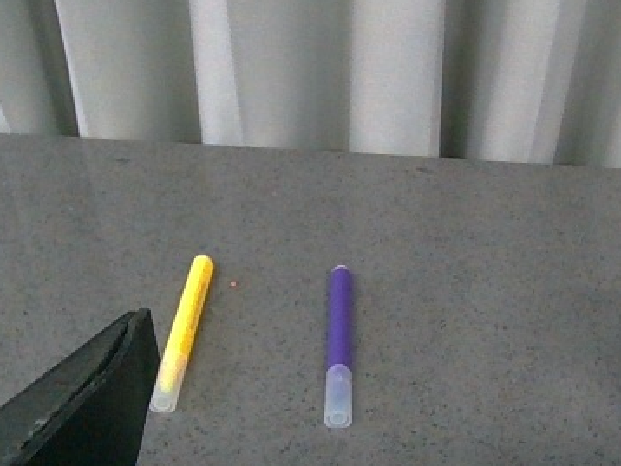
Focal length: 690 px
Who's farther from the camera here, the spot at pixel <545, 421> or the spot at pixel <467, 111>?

the spot at pixel <467, 111>

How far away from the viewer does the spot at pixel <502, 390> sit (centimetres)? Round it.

42 centimeters

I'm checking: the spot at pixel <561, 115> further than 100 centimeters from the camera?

no

